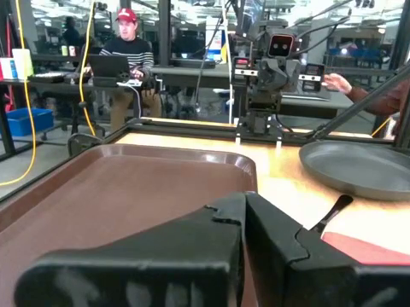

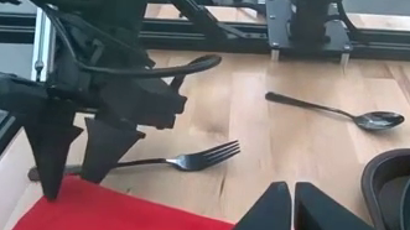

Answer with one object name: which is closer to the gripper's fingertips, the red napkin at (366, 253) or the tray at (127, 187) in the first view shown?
the red napkin
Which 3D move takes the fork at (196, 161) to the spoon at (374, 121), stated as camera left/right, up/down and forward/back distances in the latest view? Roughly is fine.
20cm right, 4cm up, 6cm forward
